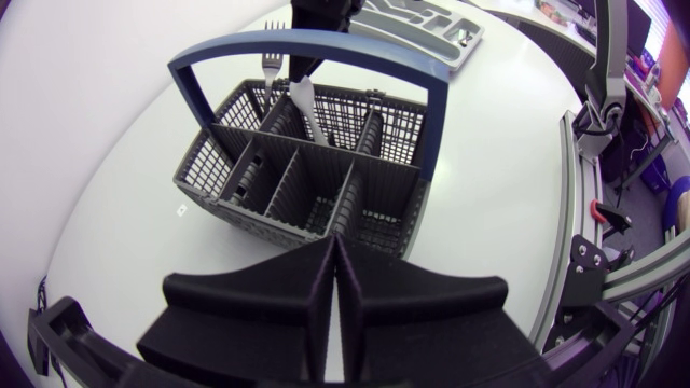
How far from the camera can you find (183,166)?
214 mm

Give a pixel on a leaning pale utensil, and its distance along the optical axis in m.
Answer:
(309,108), 0.248 m

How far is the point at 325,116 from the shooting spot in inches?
10.63

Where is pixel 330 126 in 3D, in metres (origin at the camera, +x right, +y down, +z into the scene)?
(-0.005, -0.057, 0.277)

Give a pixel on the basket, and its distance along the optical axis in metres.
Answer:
(302, 184), 0.244 metres

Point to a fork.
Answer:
[272, 58]

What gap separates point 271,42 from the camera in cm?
11.7

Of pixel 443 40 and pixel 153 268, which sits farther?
pixel 443 40

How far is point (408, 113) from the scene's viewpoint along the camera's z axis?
229mm

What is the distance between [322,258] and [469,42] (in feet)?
1.851

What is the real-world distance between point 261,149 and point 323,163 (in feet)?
0.218

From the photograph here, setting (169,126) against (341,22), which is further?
(169,126)

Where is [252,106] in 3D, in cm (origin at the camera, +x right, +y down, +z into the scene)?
(-10.1, -8.6, 28.3)

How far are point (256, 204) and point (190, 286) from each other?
0.697ft

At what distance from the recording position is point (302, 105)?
0.803ft

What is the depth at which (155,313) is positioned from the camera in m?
0.237

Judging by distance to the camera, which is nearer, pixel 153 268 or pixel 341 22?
pixel 341 22

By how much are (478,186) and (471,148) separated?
66 mm

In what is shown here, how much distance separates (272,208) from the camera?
20.0 centimetres

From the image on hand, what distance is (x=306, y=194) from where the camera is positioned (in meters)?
0.259
